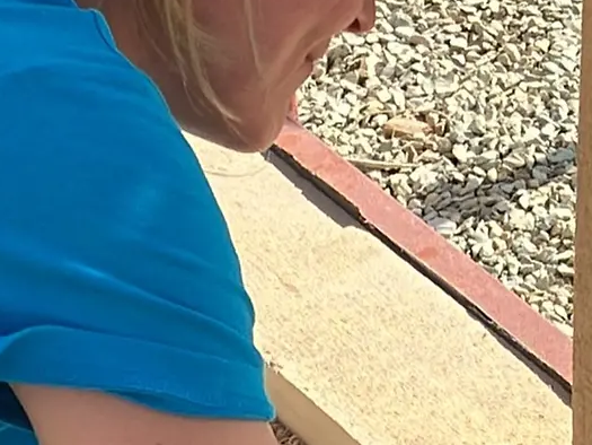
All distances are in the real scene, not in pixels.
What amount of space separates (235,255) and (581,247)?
2.37 feet

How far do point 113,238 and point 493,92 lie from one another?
234 cm

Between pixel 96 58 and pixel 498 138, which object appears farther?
pixel 498 138

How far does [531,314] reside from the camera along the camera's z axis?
2.76 metres

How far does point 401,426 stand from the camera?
2596 millimetres

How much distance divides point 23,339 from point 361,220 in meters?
1.78

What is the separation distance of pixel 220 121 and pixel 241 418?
15.1 inches

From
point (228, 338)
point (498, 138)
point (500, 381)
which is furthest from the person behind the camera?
point (498, 138)

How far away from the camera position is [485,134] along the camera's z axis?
11.3 ft

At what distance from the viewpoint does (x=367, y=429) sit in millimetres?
2599

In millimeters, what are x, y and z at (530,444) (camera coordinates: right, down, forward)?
(283, 267, 2538)

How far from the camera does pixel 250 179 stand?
122 inches

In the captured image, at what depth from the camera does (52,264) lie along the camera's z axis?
125 centimetres

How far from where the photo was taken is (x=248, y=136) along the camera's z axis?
5.40 feet

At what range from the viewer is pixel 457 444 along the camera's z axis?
2556 millimetres

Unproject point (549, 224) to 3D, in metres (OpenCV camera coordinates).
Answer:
(0.39, 0.00, 3.22)

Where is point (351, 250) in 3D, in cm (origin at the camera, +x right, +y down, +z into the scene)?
(8, 4, 291)

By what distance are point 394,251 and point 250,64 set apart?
53.5 inches

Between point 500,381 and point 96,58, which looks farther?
point 500,381

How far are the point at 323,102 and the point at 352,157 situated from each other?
0.19m

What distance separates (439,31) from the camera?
375cm

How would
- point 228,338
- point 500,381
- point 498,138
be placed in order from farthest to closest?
point 498,138 → point 500,381 → point 228,338
